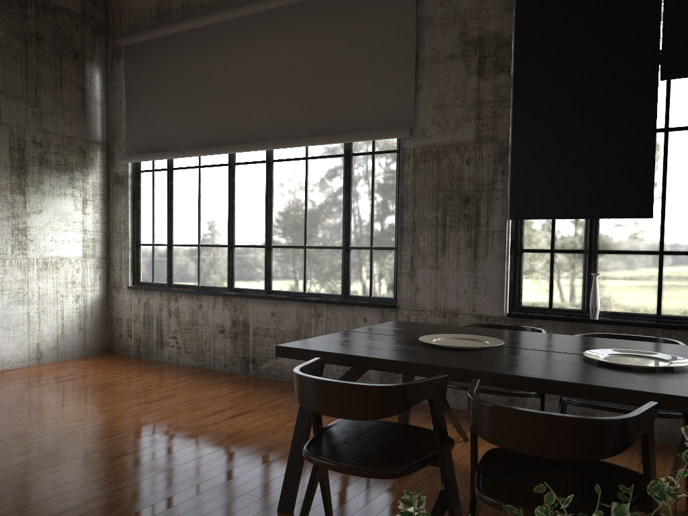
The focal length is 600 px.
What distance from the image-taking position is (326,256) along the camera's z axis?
6856 millimetres

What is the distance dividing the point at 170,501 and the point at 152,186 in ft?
18.3

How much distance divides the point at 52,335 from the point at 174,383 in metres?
2.30

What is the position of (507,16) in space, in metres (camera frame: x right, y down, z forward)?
(1.53, -2.45, 5.59)

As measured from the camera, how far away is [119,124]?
8504mm

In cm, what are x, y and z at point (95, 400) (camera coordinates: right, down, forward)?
(-252, 126, 605)

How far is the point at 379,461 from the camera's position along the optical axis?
112 inches

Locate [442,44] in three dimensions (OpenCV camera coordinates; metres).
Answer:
(0.98, -2.32, 5.93)

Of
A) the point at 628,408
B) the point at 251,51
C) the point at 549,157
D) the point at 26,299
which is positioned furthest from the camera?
the point at 26,299

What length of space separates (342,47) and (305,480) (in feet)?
15.1

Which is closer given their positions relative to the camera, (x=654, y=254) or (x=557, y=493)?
(x=557, y=493)

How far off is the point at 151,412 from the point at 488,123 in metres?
4.24

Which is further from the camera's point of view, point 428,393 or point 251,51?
point 251,51

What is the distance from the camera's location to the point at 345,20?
6435 millimetres

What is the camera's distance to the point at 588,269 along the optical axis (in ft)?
17.5

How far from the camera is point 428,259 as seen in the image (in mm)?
6084

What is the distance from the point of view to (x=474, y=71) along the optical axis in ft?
18.9

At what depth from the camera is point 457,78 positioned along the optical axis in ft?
19.2

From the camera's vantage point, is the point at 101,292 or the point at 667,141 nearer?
the point at 667,141

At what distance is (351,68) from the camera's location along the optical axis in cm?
644

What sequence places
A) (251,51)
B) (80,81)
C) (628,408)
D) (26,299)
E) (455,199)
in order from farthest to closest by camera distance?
1. (80,81)
2. (26,299)
3. (251,51)
4. (455,199)
5. (628,408)

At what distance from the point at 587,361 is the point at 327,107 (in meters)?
4.40

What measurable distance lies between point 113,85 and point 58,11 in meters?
1.12
